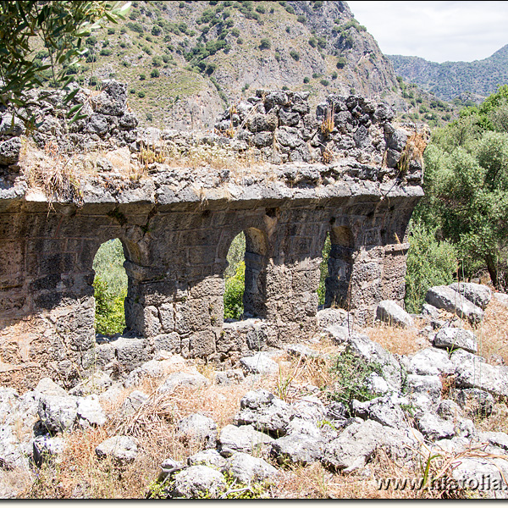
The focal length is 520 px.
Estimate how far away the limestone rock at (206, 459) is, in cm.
458.2
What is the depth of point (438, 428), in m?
5.312
